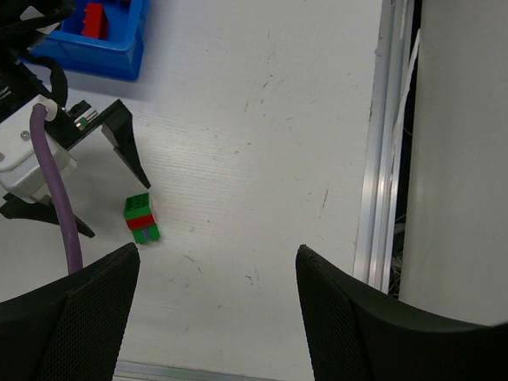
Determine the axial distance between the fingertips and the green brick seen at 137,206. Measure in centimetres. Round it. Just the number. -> 19
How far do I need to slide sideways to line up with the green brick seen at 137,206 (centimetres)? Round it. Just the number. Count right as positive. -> -11
